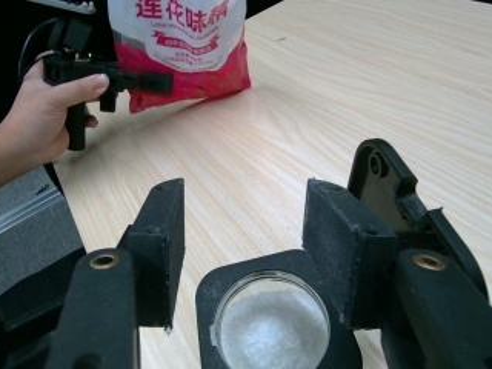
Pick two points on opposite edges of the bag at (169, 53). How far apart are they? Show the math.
Actual size ≈ 14.4 cm
Endpoints: (117, 56), (244, 49)
Size in pixels = sqrt((244 - 117)^2 + (56 - 49)^2) = 127 px
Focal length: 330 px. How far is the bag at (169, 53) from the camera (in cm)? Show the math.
Depth = focal length * actual size / size in pixels = 330 * 14.4 / 127 = 37.4 cm
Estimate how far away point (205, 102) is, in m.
0.443
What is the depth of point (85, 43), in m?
0.345
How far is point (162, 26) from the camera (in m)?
0.334
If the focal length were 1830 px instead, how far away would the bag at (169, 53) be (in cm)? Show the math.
Depth = focal length * actual size / size in pixels = 1830 * 14.4 / 127 = 207.5 cm
